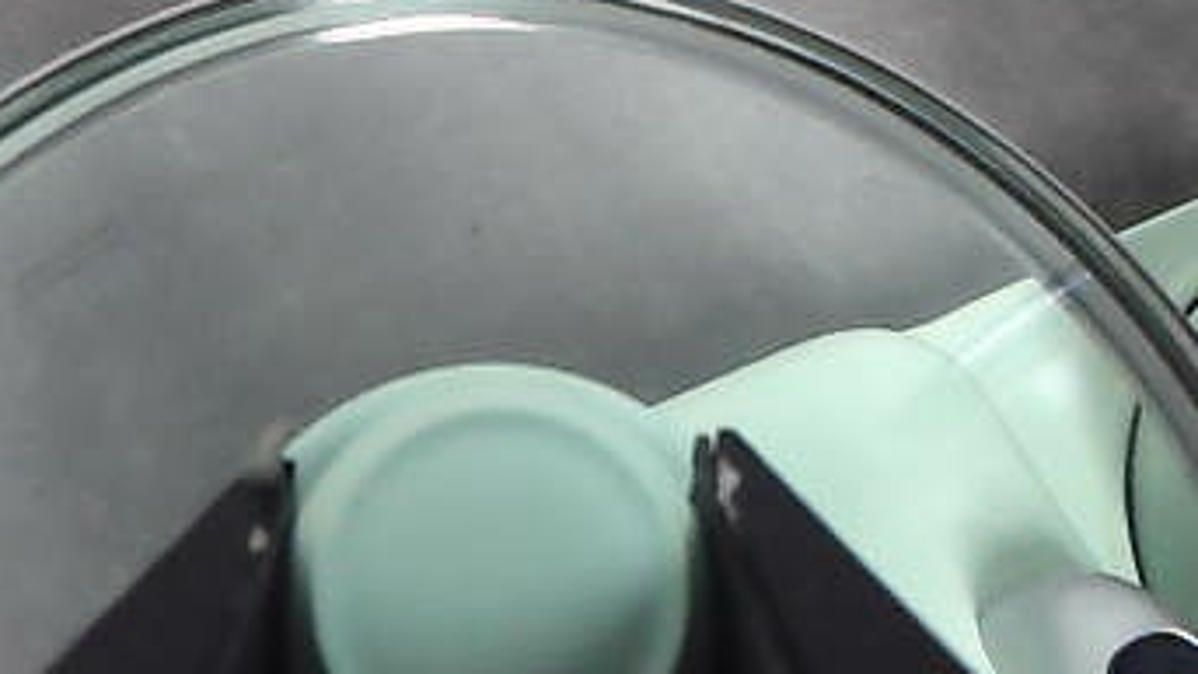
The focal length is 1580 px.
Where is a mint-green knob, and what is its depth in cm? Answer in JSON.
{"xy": [490, 532], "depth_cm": 10.5}
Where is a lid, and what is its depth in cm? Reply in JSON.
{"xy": [585, 186], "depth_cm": 41.7}
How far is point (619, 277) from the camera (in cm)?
41.7
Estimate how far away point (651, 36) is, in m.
0.17
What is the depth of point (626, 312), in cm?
41.2
